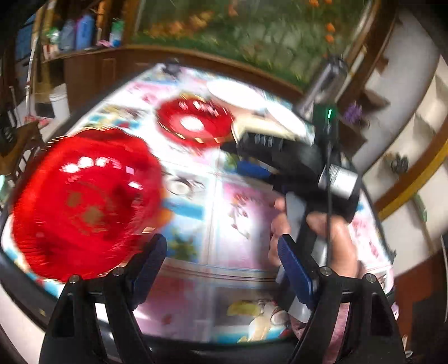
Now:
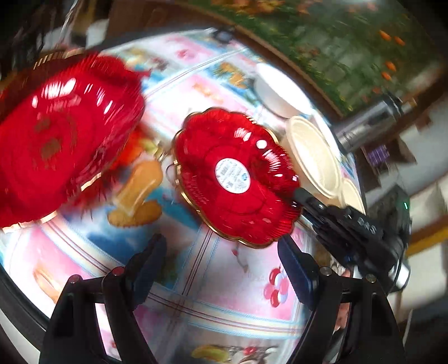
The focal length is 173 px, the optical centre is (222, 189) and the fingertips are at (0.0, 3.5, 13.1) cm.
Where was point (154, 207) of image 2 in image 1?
[165, 213]
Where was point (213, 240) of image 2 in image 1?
[215, 221]
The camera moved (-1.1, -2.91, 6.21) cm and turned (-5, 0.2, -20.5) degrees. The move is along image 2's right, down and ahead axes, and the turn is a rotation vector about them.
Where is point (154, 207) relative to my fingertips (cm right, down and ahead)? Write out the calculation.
Match in image 1: (165, 213)
Lens distortion: small
With the camera's turn undone = (165, 213) rotated by (5, -0.2, 20.5) degrees = (162, 177)
Shift in y = 177 - 207 = -30 px
Pixels from centre = 177 - 189 = -12 px
Depth = (focal length * move down - pixels from centre * move ahead) / shift = (173 * (-2.91) - (-12) * 6.21) / (-30) = (-503.43 - (-74.52)) / (-30) = -428.91 / (-30) = 14.3 cm
Right of the camera ≈ -6.0 cm
Down from the camera ≈ 1.5 cm
Offset = (right, down, depth) - fingertips = (-6.0, 1.5, 14.3) - (0.0, 3.5, 13.1) = (-6.0, -2.0, 1.2) cm
If I closed now, would that point be between the fingertips? no
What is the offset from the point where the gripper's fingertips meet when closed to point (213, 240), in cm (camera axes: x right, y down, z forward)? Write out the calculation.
Match in image 1: (215, 221)
Lens distortion: small
With the camera's turn undone = (215, 221) rotated by (5, -0.2, 20.5) degrees = (206, 201)
Shift in y = 201 - 240 = -39 px
Pixels from centre = 201 - 189 = 12 px
Depth = (focal length * move down - pixels from centre * move ahead) / shift = (173 * (-2.91) - 12 * 6.21) / (-39) = (-503.43 - 74.52) / (-39) = -577.95 / (-39) = 14.8 cm
Right of the camera = (x - centre x) * depth / focal length = (213 - 222) * 14.8 / 173 = -0.8 cm
Down from the camera = (y - centre y) * depth / focal length = (240 - 189) * 14.8 / 173 = 4.4 cm
Offset = (right, down, depth) - fingertips = (-0.8, 4.4, 14.8) - (0.0, 3.5, 13.1) = (-0.8, 0.9, 1.7) cm
If I closed now, would that point be between the fingertips? maybe
